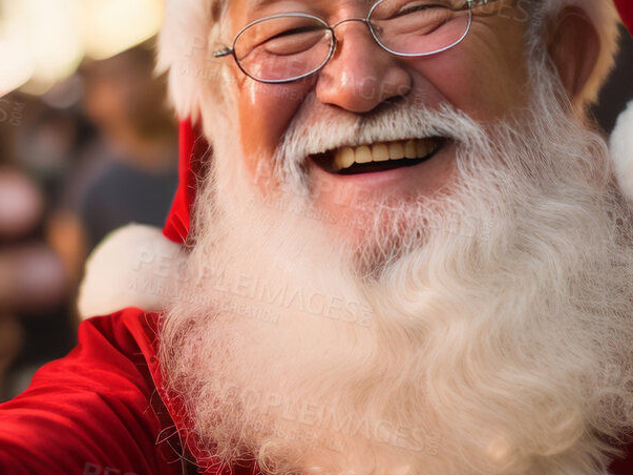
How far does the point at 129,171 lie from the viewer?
14.7ft

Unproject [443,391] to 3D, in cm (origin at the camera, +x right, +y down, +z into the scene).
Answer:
(19, 23, 174)

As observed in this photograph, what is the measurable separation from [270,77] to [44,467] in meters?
0.73

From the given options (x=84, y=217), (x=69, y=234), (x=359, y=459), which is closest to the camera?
(x=359, y=459)

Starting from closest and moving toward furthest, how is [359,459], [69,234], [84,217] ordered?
[359,459], [84,217], [69,234]

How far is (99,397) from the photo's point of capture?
1.70 metres

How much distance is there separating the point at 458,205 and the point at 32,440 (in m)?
0.74

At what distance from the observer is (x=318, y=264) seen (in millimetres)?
1853

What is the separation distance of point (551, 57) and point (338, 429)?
838 mm

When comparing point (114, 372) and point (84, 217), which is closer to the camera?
point (114, 372)

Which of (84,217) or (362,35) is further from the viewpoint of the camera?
(84,217)

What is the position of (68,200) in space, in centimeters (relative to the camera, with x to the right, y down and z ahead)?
(-131, -20, 613)

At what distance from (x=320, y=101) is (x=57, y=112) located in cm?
1139

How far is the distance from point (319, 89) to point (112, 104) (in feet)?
9.47

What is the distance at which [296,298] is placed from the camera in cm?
186

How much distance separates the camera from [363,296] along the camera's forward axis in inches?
71.1

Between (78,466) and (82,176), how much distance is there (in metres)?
4.69

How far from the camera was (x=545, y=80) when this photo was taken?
2.04 meters

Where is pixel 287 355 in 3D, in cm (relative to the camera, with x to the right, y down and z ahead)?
(-5, 19, 183)

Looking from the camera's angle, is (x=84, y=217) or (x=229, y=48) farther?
(x=84, y=217)

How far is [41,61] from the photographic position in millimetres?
45104

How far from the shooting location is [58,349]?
4.84 metres

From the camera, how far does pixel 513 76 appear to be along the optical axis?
6.43 feet
